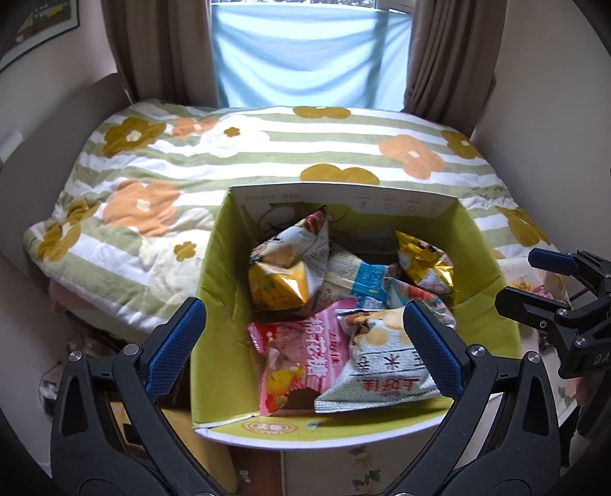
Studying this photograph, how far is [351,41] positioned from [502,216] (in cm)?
113.0

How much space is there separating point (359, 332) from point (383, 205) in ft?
0.54

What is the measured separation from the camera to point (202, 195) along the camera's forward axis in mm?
663

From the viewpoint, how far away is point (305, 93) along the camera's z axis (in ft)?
3.95

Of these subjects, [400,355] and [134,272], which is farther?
[134,272]

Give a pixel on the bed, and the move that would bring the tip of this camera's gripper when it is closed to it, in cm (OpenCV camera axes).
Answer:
(266,153), offset (-13.4, -32.0, 66.3)

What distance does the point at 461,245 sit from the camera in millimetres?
260

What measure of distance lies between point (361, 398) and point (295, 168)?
69.7 cm

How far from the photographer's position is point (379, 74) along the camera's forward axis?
3.599 ft

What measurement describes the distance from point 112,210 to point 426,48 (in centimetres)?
148.2

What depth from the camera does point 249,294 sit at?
289mm

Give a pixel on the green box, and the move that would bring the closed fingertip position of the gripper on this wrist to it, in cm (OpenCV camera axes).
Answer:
(213, 267), offset (-8.4, -0.3, 7.4)

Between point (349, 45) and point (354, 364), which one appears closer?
point (354, 364)

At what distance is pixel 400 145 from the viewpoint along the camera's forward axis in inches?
34.17

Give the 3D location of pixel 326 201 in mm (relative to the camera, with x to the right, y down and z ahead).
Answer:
(26, -39, 281)

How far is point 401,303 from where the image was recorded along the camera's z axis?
0.722ft

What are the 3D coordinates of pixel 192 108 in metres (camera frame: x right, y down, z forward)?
(-0.596, -0.664, 1.021)

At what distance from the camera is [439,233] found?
0.29 meters

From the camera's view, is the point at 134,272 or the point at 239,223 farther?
the point at 134,272
